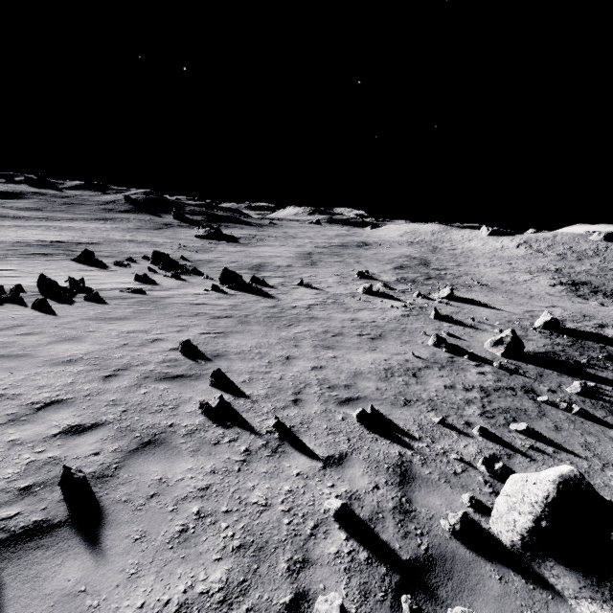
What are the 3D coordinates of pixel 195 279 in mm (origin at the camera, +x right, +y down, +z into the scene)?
(-8465, -2089, 23453)

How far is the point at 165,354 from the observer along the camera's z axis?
8.38 meters

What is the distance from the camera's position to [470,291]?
29.1m

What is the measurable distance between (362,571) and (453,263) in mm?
51326

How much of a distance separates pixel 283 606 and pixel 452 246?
77.6m

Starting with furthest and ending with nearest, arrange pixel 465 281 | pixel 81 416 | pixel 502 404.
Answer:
pixel 465 281 > pixel 502 404 > pixel 81 416

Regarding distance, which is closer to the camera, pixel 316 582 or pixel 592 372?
pixel 316 582

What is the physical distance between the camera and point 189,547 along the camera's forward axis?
10.8 feet

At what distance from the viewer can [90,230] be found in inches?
1972

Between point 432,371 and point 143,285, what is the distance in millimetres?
17101

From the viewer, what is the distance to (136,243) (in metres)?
41.0

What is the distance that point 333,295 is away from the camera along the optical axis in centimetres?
2255

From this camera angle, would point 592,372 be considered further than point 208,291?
No

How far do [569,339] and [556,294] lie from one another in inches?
759

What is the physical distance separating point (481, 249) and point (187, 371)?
7224cm

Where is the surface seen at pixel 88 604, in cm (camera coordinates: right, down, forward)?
(-188, 258, 265)

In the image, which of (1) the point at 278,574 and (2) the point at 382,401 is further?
(2) the point at 382,401

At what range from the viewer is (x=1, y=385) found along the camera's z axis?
5.77 m

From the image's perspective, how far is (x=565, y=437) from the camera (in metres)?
7.57

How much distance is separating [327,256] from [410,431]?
1640 inches

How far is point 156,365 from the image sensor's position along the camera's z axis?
25.1 feet

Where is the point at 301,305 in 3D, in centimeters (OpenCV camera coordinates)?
(-32, -9, 1841)

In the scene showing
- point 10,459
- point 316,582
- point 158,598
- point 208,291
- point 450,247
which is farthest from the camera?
point 450,247
